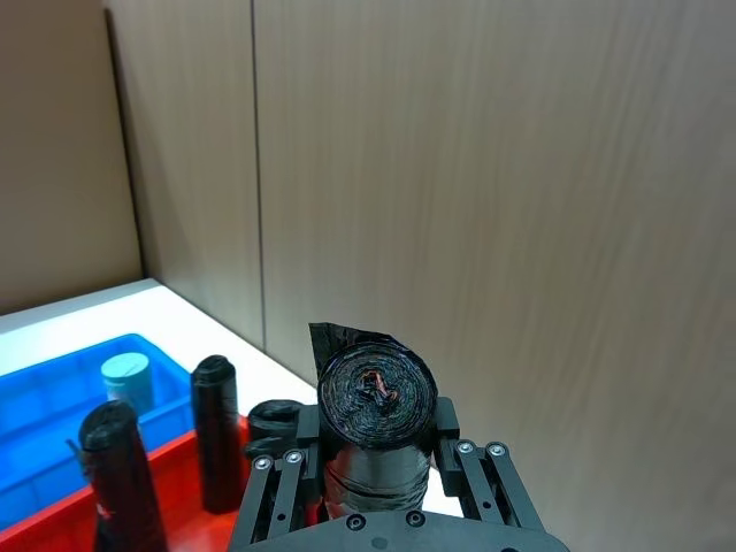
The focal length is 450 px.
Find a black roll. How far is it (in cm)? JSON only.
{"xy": [213, 378], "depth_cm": 38.4}
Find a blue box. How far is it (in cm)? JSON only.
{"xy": [47, 397], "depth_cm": 53.0}
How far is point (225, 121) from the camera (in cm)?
61.1
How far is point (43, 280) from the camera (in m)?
0.788
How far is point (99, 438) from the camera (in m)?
0.305
